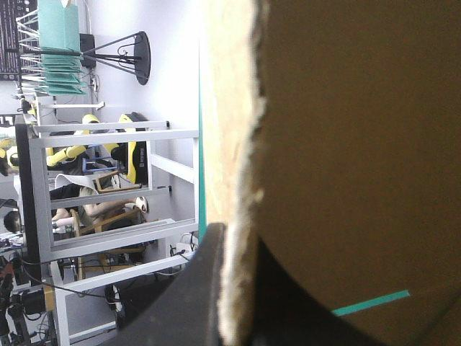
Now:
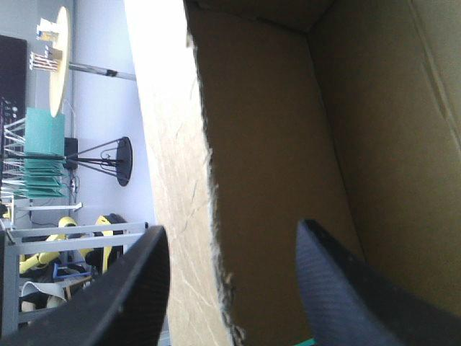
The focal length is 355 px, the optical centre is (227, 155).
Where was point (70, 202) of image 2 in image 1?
[93, 101]
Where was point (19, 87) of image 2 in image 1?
out of view
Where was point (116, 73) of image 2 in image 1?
out of view
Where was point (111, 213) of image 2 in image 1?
[132, 111]
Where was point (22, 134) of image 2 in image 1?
[36, 28]
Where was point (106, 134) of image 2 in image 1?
[122, 29]
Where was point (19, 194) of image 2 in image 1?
[40, 91]
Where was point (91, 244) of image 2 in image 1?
[115, 139]
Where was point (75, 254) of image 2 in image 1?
[101, 150]
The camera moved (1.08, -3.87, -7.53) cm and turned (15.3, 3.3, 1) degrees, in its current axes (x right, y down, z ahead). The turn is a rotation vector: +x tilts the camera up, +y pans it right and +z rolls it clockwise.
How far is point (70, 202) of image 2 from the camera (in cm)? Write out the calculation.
Same point in image 1: (93, 101)
Lens distortion: small
Corrected for the turn = (93, 101) rotated by (-15.3, -3.3, -1) degrees = (69, 199)
Disparity in y = 199 - 202 = -3 px, too small to triangulate
Depth by eye: about 449.6 cm
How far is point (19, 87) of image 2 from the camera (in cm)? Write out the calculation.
Same point in image 1: out of view, so can't triangulate
Depth by eye: about 444.2 cm
